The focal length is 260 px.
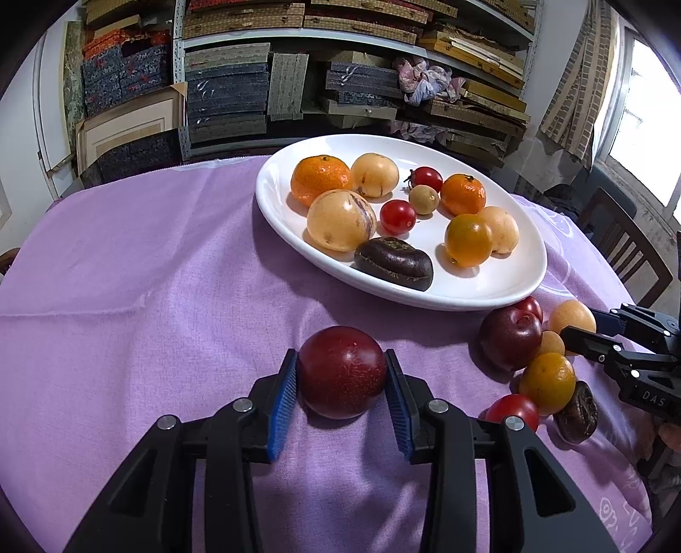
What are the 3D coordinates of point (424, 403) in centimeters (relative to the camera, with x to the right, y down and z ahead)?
(2.8, 3.9, 8.1)

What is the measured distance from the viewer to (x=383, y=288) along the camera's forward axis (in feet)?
0.402

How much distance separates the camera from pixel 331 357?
0.319 feet

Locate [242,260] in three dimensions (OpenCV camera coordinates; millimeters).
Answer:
(-65, -19, 163)

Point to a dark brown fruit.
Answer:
(576, 410)

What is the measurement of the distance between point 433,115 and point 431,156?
1.124 m

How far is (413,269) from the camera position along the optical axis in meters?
0.135

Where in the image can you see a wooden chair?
(626,251)

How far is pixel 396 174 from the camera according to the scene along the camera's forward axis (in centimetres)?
21.8

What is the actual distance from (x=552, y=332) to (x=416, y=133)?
1.368 m

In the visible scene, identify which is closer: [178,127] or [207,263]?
[207,263]

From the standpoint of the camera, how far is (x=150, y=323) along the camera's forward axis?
0.111 metres

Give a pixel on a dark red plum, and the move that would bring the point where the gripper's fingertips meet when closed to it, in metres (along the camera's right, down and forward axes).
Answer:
[342,372], offset (0.001, -0.003, -0.036)

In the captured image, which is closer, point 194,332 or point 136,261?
point 194,332

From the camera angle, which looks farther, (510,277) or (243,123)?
(243,123)

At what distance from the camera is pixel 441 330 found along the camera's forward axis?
153mm

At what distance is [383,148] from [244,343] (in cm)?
27.0

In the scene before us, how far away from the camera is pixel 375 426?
0.368 feet

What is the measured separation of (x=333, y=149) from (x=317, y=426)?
0.865 feet

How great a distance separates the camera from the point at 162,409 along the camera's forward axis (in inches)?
3.67

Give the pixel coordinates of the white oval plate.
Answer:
(502,293)

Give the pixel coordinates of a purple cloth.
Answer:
(149, 277)
